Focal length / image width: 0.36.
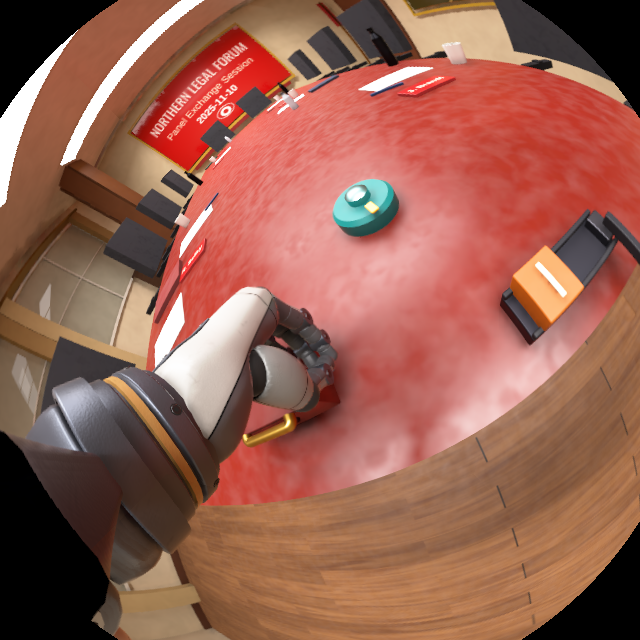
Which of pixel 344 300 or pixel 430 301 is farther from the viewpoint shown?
pixel 344 300

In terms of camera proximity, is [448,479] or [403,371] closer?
[403,371]

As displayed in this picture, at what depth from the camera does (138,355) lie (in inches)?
108.47

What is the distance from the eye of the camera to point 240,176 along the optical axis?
895 mm

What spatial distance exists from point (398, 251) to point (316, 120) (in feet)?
2.699

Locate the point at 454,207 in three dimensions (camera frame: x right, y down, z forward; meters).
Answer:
(0.168, -0.141, 0.227)

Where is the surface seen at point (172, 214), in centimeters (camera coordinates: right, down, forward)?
(-174.0, -124.5, 209.5)

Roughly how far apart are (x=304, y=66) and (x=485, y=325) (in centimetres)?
390.2

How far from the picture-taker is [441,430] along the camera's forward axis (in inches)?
6.53

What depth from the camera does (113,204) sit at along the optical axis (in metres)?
2.385

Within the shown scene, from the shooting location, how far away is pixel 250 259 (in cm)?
46.9

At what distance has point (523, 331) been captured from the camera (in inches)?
5.51

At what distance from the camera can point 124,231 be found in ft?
4.466

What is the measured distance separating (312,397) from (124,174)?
643.0 centimetres

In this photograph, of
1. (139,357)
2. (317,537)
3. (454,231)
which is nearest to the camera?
(454,231)

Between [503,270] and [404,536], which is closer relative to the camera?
[503,270]

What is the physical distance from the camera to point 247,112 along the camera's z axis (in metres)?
2.975

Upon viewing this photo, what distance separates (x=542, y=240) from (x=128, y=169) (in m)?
6.453

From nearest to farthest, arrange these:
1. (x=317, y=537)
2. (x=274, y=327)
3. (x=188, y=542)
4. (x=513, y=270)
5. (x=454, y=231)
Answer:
(x=274, y=327) → (x=513, y=270) → (x=454, y=231) → (x=317, y=537) → (x=188, y=542)

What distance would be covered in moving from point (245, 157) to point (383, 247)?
51.74 inches

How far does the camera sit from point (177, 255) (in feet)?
3.518

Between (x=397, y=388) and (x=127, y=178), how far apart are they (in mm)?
6448

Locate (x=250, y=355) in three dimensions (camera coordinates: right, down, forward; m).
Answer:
(-0.031, 0.016, 0.097)
